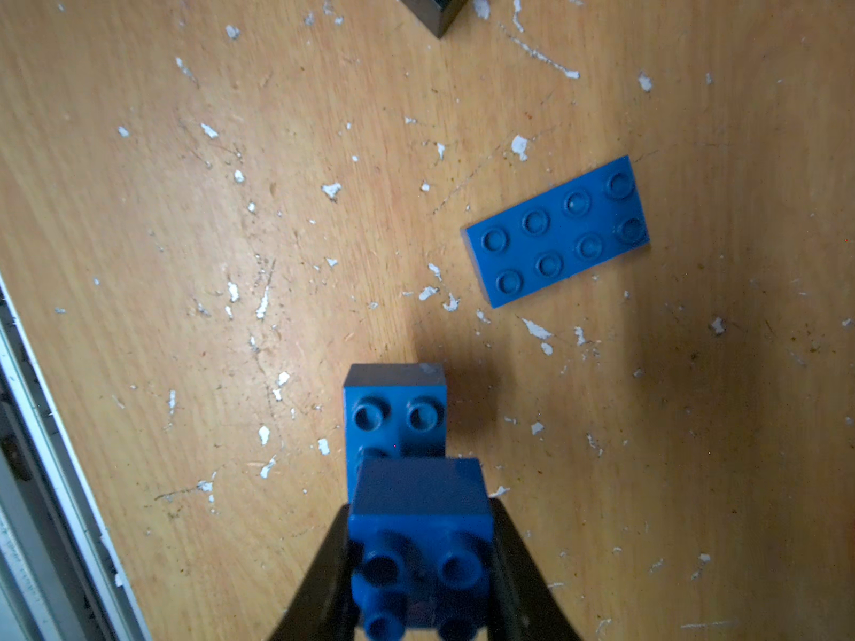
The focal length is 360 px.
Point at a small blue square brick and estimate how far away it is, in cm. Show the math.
Pixel: (420, 519)
Edge pixels: (361, 549), (490, 548)
Size in pixels = sqrt((490 - 361)**2 + (549 - 548)**2) = 129 px
Physical size ~ 2.6 cm
Depth = focal length * physical size / size in pixels = 360 * 2.6 / 129 = 7.3 cm
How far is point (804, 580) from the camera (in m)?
0.19
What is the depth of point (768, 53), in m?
0.14
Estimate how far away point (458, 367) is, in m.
0.17
